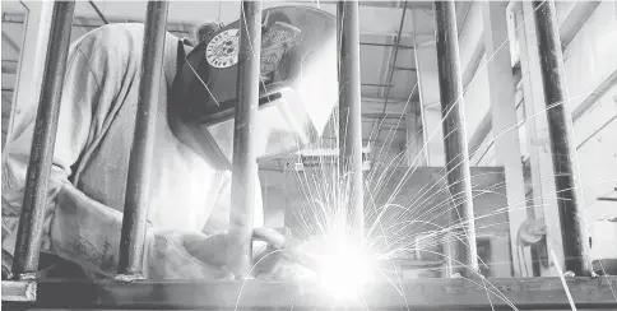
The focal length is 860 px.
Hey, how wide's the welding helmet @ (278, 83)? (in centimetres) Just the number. 23
